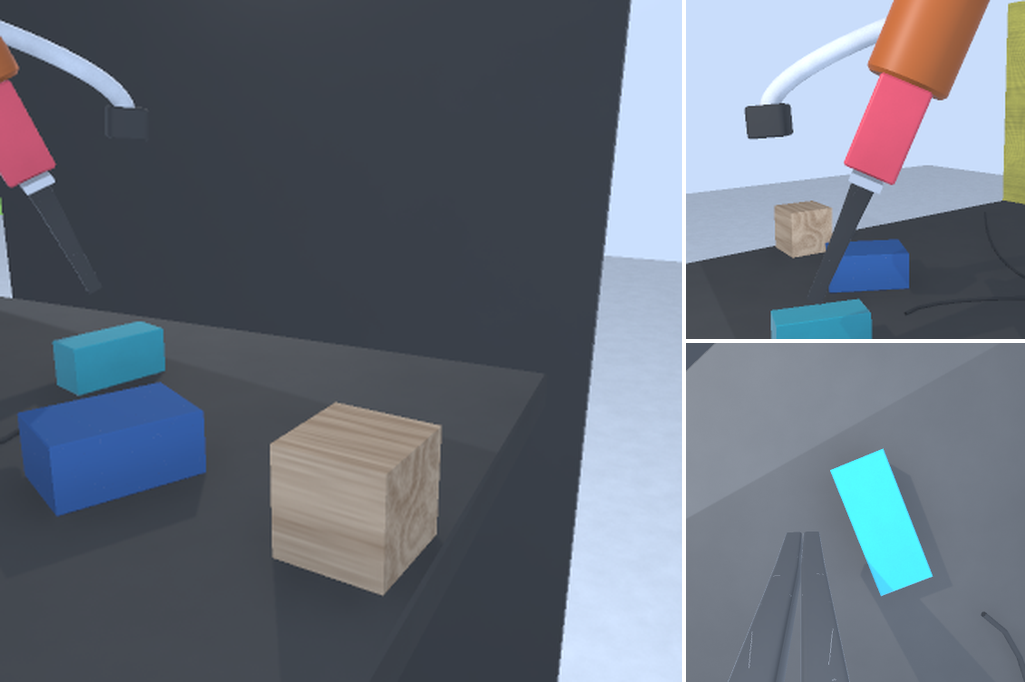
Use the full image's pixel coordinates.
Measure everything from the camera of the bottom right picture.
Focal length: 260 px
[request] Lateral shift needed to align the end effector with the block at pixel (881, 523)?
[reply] right: 4.1 cm
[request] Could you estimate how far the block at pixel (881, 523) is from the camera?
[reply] 14.1 cm
